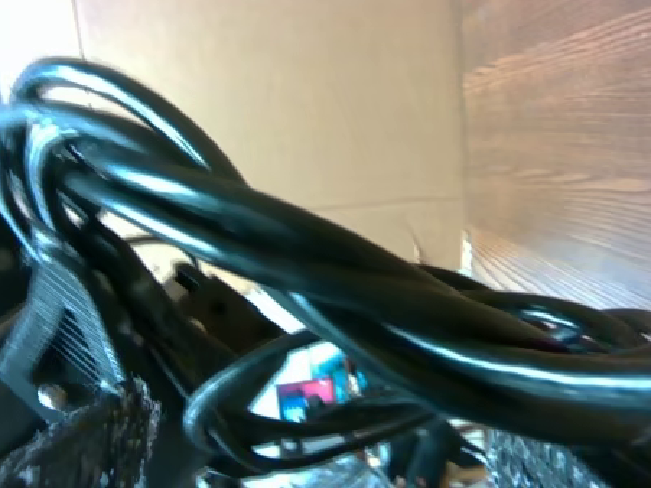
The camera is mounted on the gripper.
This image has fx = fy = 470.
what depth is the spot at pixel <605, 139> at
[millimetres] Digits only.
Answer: 508
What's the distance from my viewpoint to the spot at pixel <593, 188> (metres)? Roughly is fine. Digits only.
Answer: 0.54
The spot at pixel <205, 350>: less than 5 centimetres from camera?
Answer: No.
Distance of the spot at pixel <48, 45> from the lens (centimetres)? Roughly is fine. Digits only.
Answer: 81
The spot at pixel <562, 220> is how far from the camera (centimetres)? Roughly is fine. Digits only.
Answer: 61
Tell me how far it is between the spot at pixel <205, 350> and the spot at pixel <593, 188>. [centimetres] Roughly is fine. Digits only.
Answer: 54
